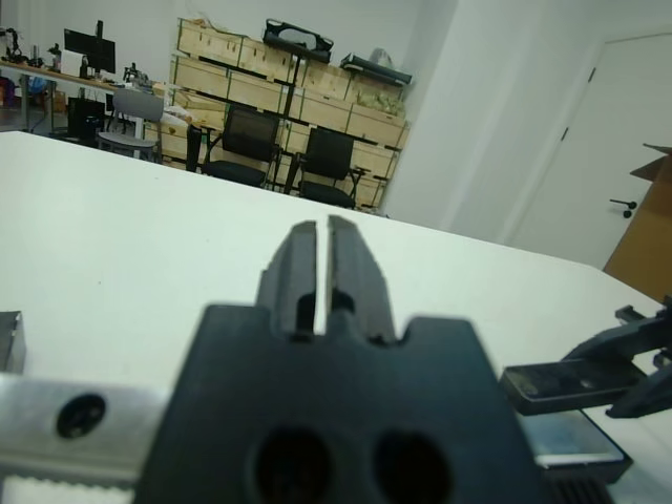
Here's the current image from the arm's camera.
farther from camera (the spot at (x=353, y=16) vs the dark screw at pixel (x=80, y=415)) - the spot at (x=353, y=16)
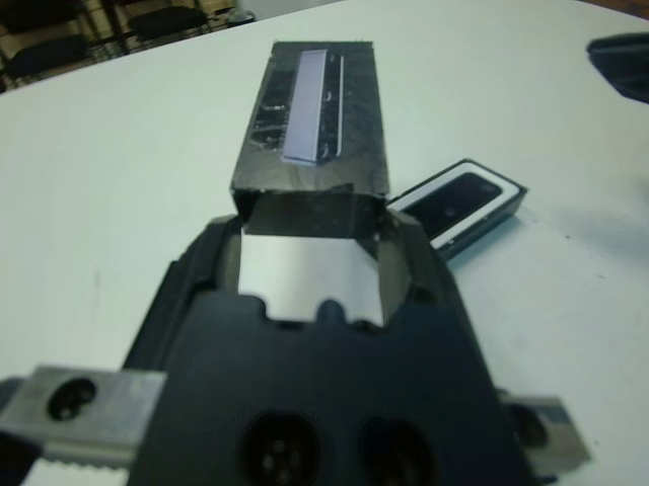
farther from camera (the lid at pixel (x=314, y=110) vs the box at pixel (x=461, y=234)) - the box
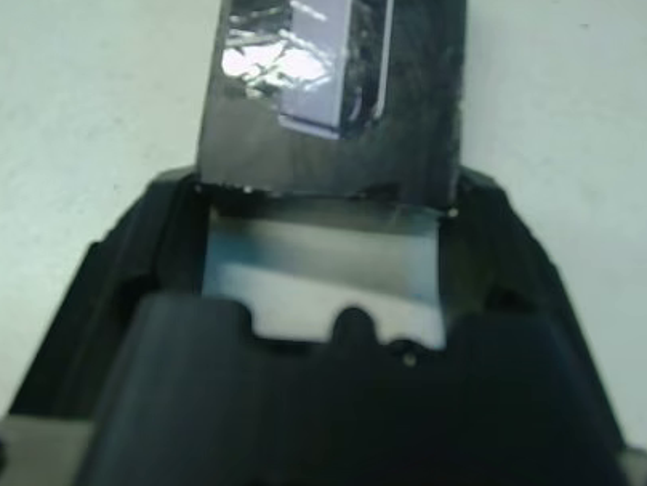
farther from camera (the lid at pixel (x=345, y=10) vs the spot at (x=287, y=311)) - the spot at (x=287, y=311)
